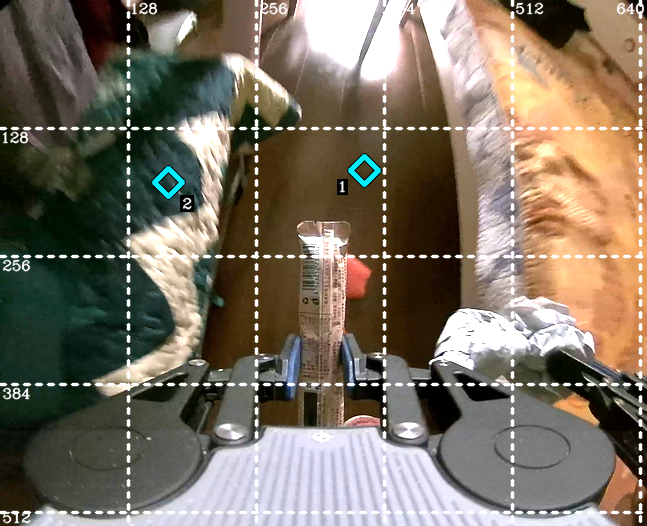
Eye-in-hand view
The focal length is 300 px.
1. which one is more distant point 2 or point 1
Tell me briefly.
From the camera's viewpoint, the farther of point 2 and point 1 is point 1.
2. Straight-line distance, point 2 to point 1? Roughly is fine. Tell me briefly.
The distance from point 2 to point 1 is 59 cm.
